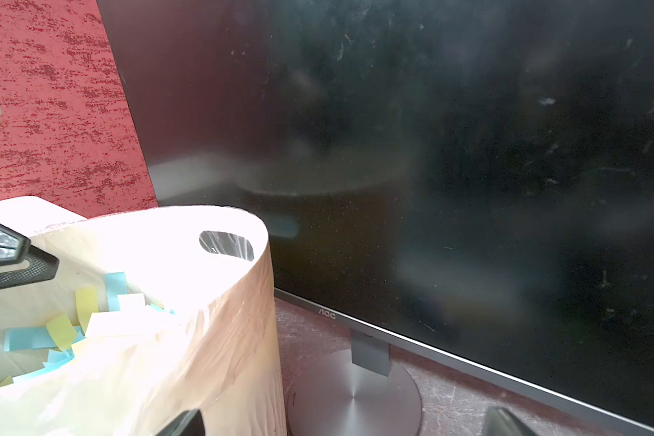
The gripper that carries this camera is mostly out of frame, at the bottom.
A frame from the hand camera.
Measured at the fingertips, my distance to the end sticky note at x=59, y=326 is 35.6 cm.
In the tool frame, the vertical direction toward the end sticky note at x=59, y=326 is down.
